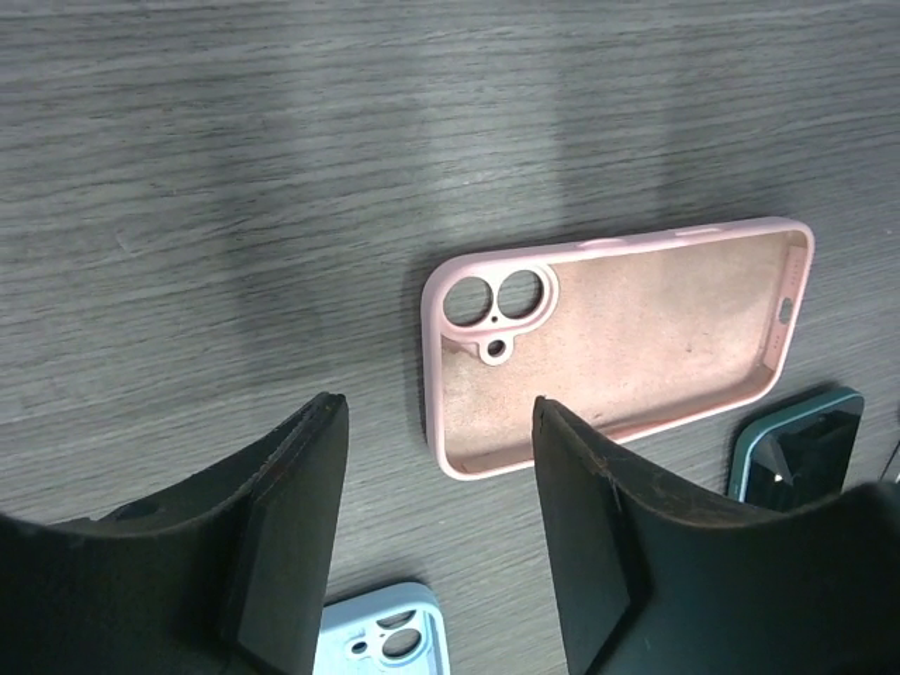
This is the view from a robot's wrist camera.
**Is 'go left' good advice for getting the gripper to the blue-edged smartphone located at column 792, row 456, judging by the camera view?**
No

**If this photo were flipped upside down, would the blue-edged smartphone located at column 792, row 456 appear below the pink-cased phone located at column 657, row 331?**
No

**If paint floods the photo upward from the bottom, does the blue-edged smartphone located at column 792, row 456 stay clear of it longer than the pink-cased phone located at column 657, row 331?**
No

